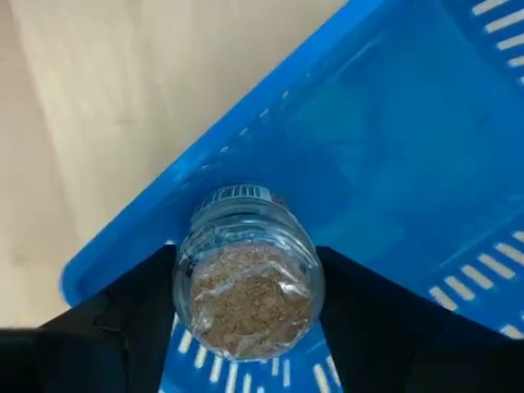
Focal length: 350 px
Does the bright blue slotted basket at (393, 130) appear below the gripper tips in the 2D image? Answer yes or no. No
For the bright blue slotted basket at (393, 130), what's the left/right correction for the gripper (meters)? Right 0.06 meters
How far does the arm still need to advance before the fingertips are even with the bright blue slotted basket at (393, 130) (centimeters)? Approximately 3 centimeters
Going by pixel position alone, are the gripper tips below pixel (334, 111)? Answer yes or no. Yes
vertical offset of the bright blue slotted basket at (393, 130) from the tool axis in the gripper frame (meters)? Up 0.04 meters
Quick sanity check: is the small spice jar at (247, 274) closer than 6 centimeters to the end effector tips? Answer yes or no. Yes
